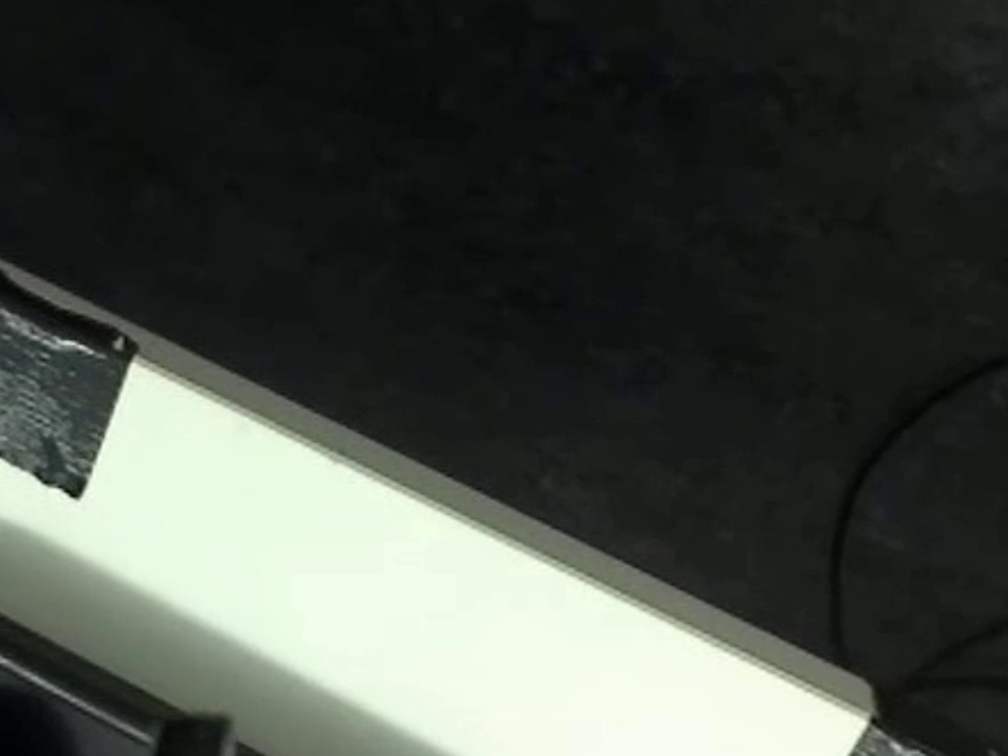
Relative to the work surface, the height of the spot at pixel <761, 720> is 0 millimetres.
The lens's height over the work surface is 446 millimetres.
